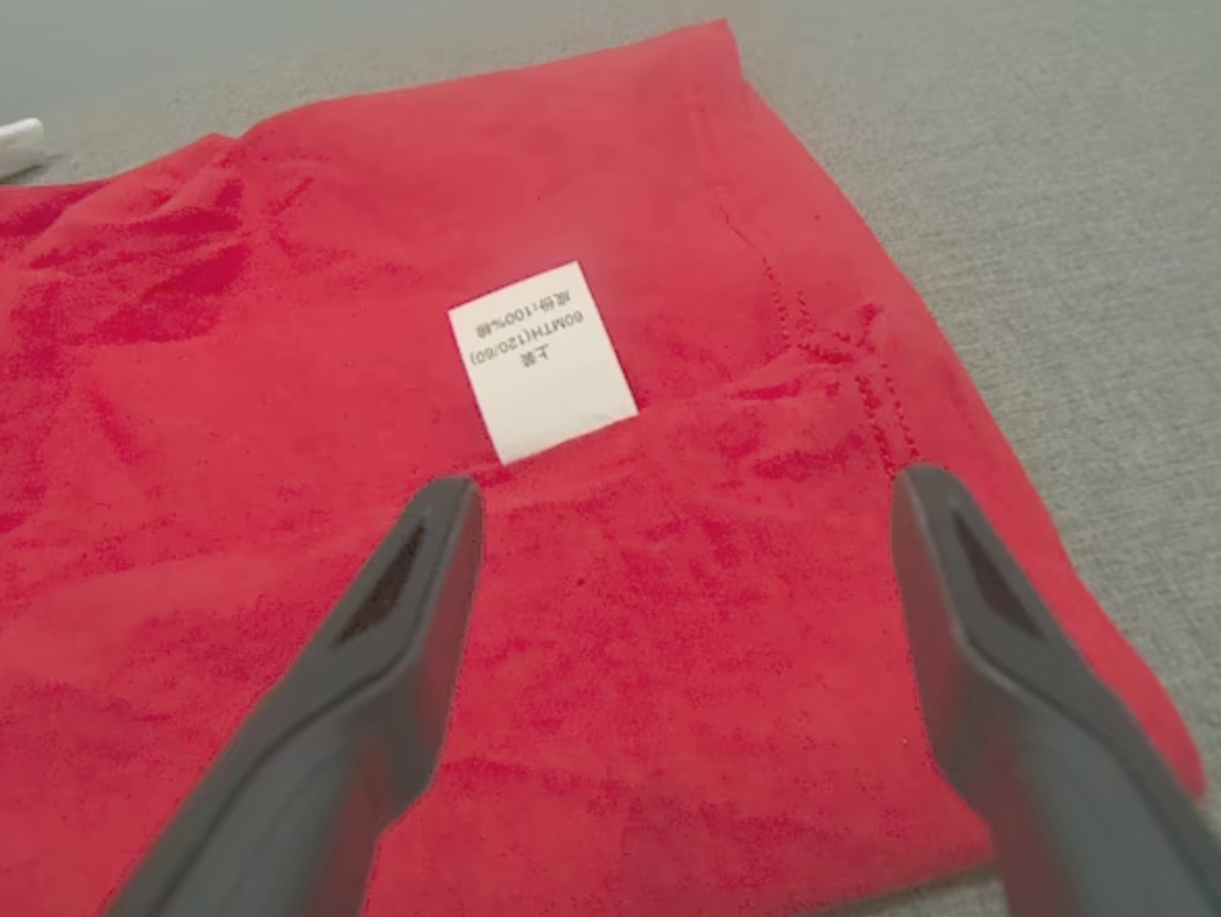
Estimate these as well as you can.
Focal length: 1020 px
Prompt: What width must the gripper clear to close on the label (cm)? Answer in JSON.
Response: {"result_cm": 2.4}

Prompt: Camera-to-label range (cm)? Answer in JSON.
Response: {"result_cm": 17.5}

